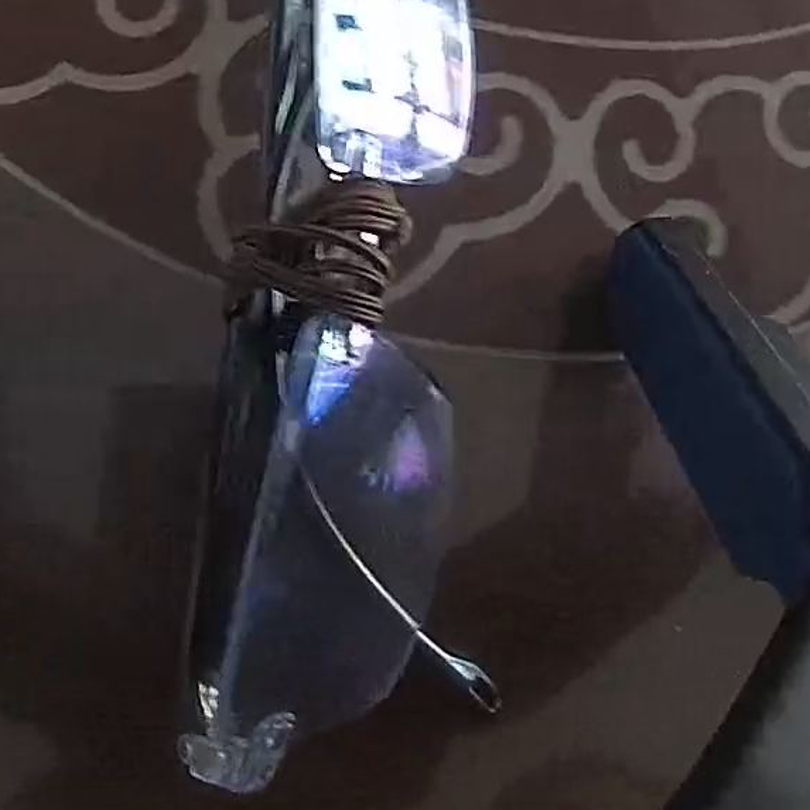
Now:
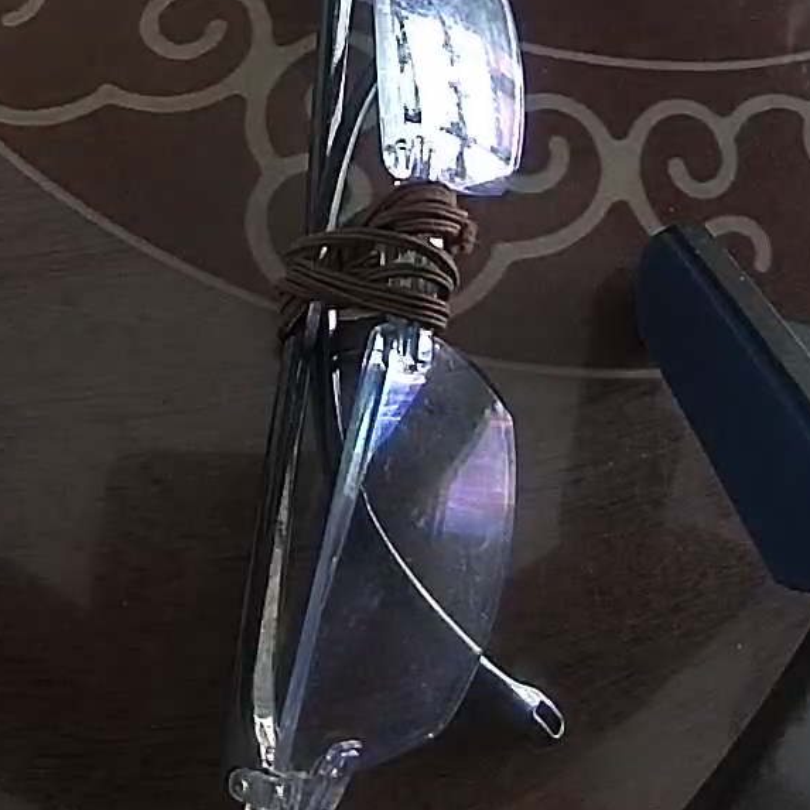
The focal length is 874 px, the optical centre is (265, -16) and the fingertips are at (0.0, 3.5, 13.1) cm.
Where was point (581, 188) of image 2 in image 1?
[533, 170]
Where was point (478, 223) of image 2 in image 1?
[416, 215]
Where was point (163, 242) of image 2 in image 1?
[115, 221]
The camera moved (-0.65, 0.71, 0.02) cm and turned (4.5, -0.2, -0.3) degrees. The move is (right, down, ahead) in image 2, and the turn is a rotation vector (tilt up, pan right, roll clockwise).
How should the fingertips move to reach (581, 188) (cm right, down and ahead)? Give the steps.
Match in image 1: (533, 170)
Lens distortion: too large to triangulate
Estimated depth ≈ 12.0 cm
Right of the camera ≈ 4.6 cm
Down from the camera ≈ 3.0 cm
From the fingertips = (right, down, depth) - fingertips = (4.6, 3.0, 12.0) - (0.0, 3.5, 13.1) = (4.6, -0.5, -1.1) cm
Is that point where the fingertips would close? maybe
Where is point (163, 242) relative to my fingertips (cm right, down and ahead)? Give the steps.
Match in image 1: (115, 221)
Lens distortion: small
Corrected for the turn = (115, 221) rotated by (-4.5, 0.2, 0.3) degrees = (113, 295)
Shift in y = 295 - 242 = 53 px
Pixels from centre = 295 - (-16) = 311 px
Depth = (focal length · move down - pixels from centre · move ahead) / shift = (874 · 0.71 - 311 · 0.02) / 53 = (620.54 - 6.22) / 53 = 614.32 / 53 = 11.6 cm
Right of the camera = (x - centre x) · depth / focal length = (163 - 265) · 11.6 / 874 = -1.4 cm
Down from the camera = (y - centre y) · depth / focal length = (242 - (-16)) · 11.6 / 874 = 3.4 cm
From the fingertips = (right, down, depth) - fingertips = (-1.4, 3.4, 11.6) - (0.0, 3.5, 13.1) = (-1.4, -0.1, -1.5) cm
Is that point where the fingertips would close? yes
